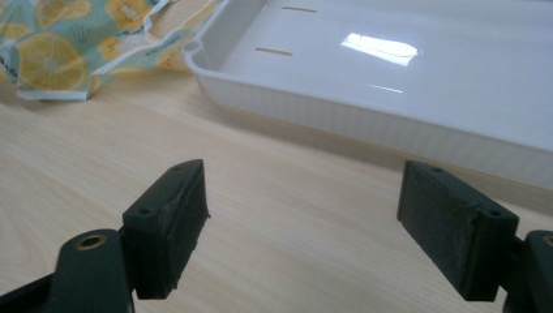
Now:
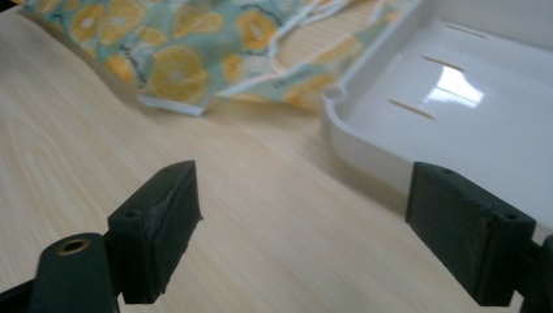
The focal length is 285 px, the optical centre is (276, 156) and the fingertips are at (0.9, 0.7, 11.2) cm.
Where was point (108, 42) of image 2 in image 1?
out of view
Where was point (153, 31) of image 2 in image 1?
[16, 27]
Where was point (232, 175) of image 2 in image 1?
[124, 142]
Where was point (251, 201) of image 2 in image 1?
[143, 159]
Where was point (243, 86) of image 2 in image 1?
[117, 61]
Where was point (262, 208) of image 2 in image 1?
[154, 161]
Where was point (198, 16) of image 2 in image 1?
[65, 5]
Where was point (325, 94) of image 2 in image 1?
[183, 48]
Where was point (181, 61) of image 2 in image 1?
[50, 49]
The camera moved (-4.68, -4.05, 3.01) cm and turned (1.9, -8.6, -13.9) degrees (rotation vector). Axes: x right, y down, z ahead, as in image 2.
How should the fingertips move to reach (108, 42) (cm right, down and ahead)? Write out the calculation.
In image 1: out of view, so can't triangulate
Depth ≈ 25.8 cm
Right of the camera ≈ -15.3 cm
Down from the camera ≈ -10.5 cm
Offset = (right, down, depth) - fingertips = (-15.3, -10.5, 25.8) - (0.9, 0.7, 11.2) = (-16.2, -11.2, 14.6) cm
Between the fingers? no
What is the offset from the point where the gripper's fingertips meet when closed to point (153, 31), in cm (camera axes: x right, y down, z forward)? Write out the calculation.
In image 1: (16, 27)
Lens distortion: small
Corrected for the turn = (16, 27) rotated by (-1.9, 8.6, 13.9) degrees = (120, 4)
Disparity in x = 120 - 153 = -33 px
Pixels from centre = 120 - 276 = -156 px
Depth = (focal length * move right - pixels from centre * move ahead) / disparity = (285 * (-4.68) - (-156) * 3.01) / (-33) = (-1333.8 - (-469.56)) / (-33) = -864.24 / (-33) = 26.2 cm
Right of the camera = (x - centre x) * depth / focal length = (153 - 276) * 26.2 / 285 = -11.3 cm
Down from the camera = (y - centre y) * depth / focal length = (31 - 156) * 26.2 / 285 = -11.5 cm
Offset = (right, down, depth) - fingertips = (-11.3, -11.5, 26.2) - (0.9, 0.7, 11.2) = (-12.2, -12.2, 15.0) cm
Between the fingers? no
